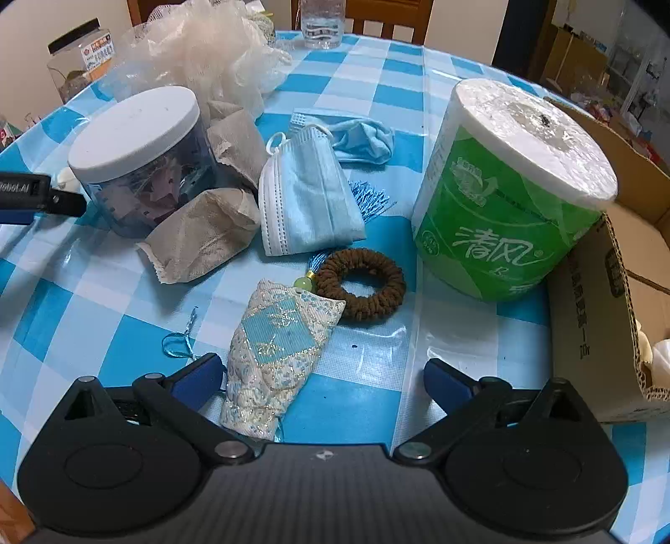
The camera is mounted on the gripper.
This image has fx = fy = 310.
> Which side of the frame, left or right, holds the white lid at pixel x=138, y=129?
Left
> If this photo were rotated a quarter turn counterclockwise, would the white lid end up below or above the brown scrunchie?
Below
